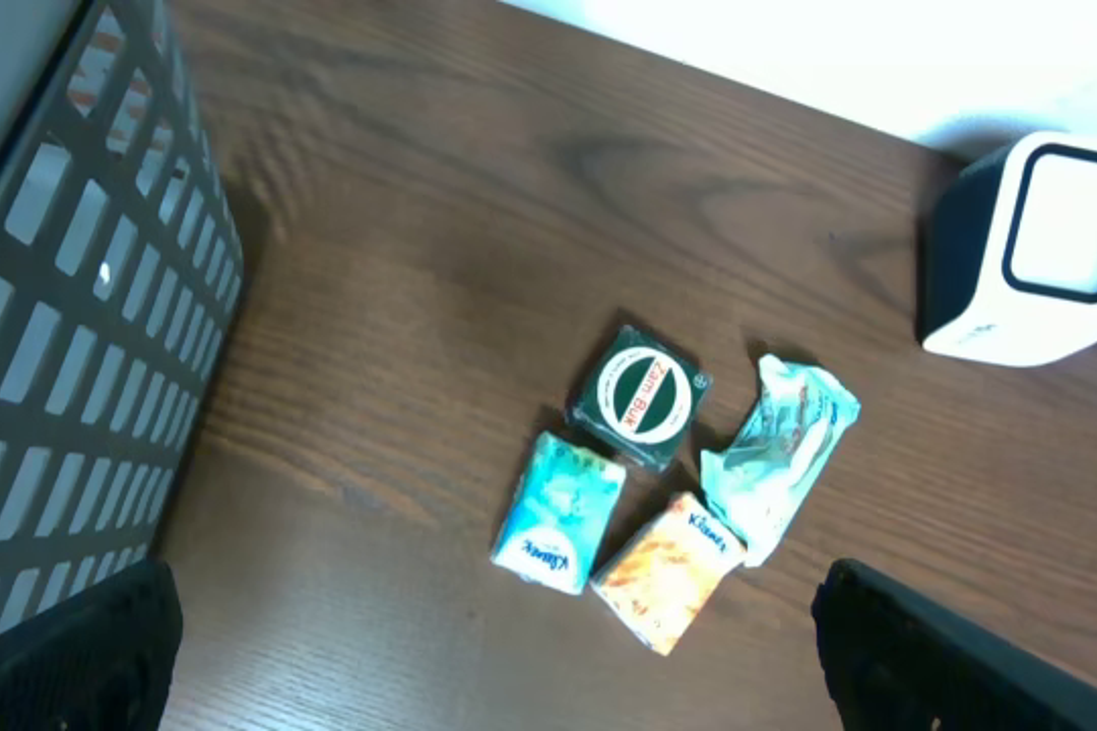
Input: What's the mint packet near [571, 484]'s width, in cm?
Output: 5.0 cm
Input: Give an estimate of the overall length of the mint packet near [571, 484]. (Unit: cm)
Output: 7.5 cm
Input: So how far away from us is the mint packet near [571, 484] in this picture, in cm?
Output: 35.8 cm
